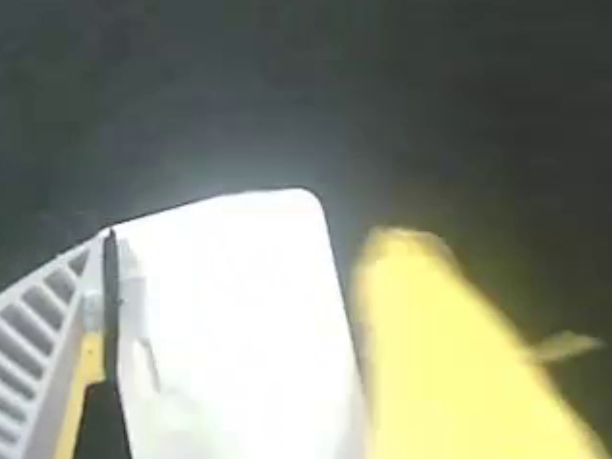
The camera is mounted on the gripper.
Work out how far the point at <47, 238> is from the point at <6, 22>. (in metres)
0.032 metres

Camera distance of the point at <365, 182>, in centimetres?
13.7 centimetres

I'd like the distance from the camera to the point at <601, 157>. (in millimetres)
148 millimetres

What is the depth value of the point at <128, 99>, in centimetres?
12.7 centimetres

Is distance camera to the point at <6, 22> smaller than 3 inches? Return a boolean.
False

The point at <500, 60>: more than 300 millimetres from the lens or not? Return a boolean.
False

